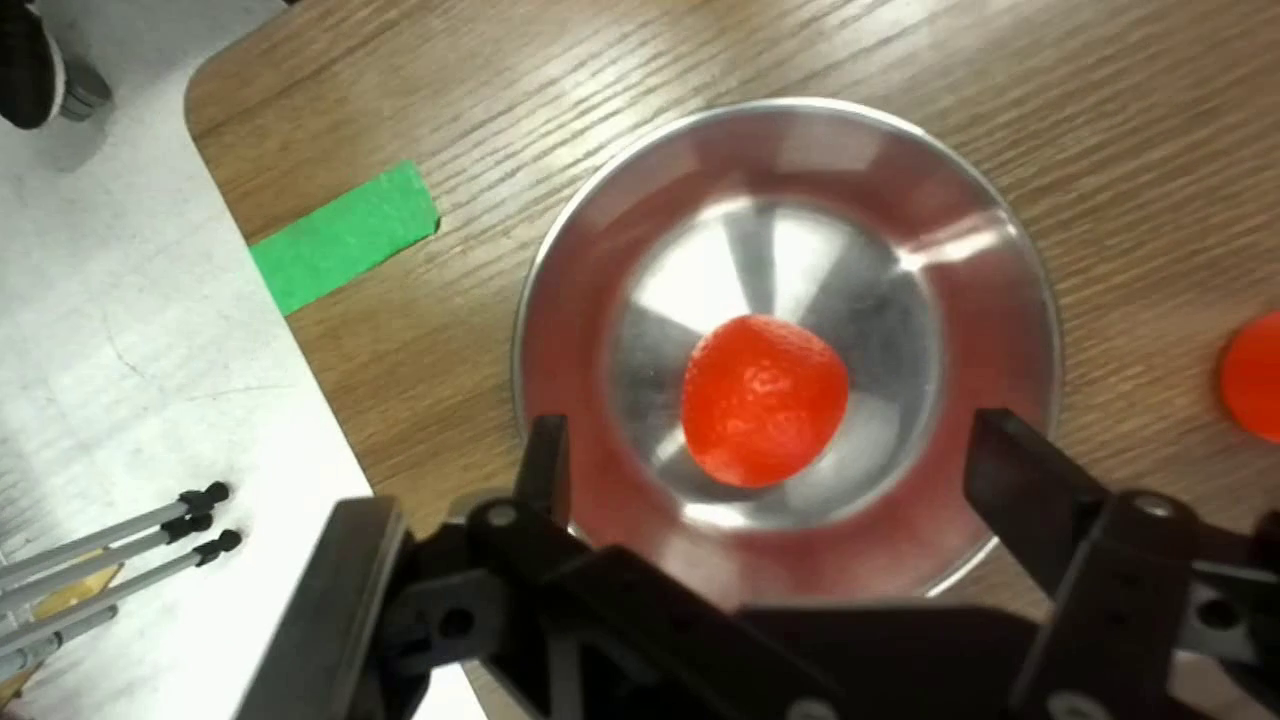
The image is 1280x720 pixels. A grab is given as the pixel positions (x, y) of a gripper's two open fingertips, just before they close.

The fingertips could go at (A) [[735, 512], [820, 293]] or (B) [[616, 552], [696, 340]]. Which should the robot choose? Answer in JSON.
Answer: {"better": "A", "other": "finger_hits_object"}

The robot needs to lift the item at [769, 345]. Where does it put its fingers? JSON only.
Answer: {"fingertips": [[645, 423], [879, 357]]}

